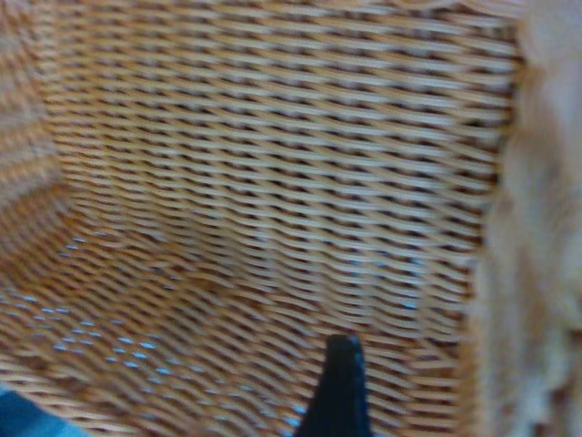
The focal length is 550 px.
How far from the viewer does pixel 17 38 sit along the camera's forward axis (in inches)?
11.38

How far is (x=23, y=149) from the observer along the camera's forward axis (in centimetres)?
30.8

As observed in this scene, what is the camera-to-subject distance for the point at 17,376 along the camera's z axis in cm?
25.1

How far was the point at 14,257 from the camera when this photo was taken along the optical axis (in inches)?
12.25

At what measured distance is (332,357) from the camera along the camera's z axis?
0.114 metres

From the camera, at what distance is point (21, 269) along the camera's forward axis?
1.004 ft

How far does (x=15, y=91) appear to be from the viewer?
0.296m

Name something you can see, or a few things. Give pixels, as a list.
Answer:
- brown weave (272, 182)

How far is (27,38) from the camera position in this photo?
0.292 m
